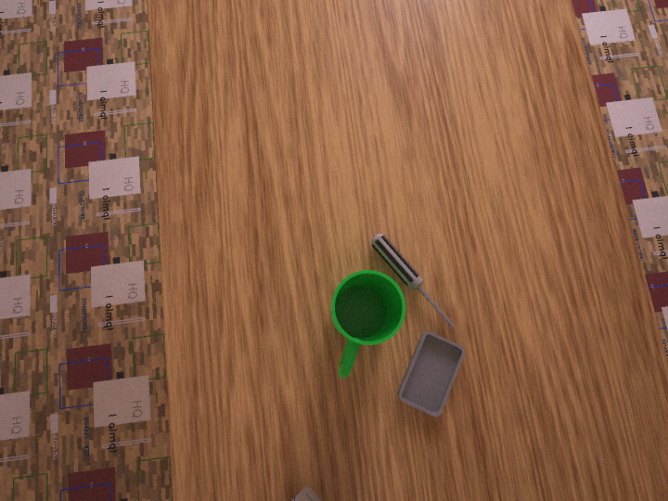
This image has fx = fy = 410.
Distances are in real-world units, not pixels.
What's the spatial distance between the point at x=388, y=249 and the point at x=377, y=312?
7.3 cm
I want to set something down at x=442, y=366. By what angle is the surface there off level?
0°
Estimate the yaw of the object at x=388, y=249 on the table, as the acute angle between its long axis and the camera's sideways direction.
50°
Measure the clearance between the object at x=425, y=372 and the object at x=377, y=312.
4.1 cm
